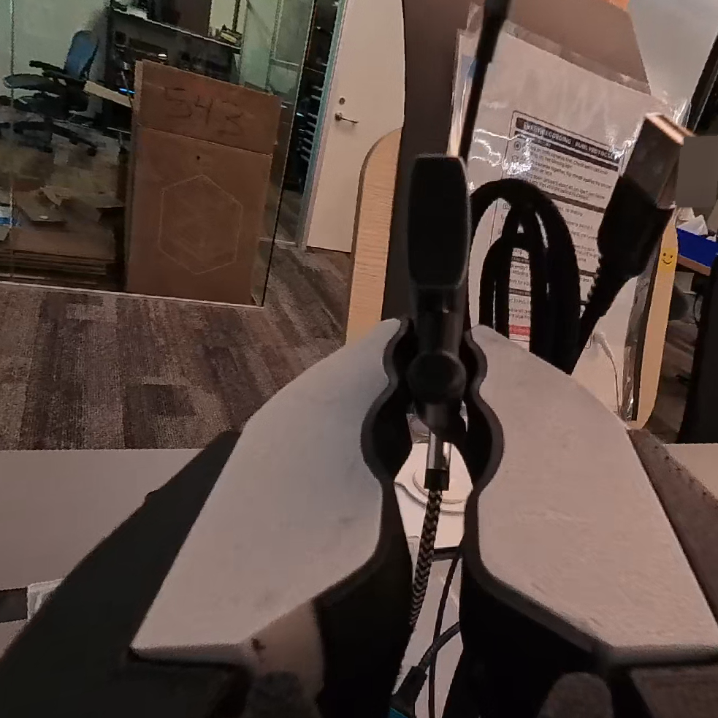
<question>Need depth of the spot at pixel <257, 299> from the camera. (in cm) Digits only.</question>
<answer>299.0</answer>
<question>Which is farther away in this picture, the spot at pixel <390, 69> or the spot at pixel <48, 616>?</question>
<answer>spot at pixel <390, 69></answer>
<question>Need depth of the spot at pixel <552, 122> from the camera. (in cm) Digits only.</question>
<answer>46.5</answer>
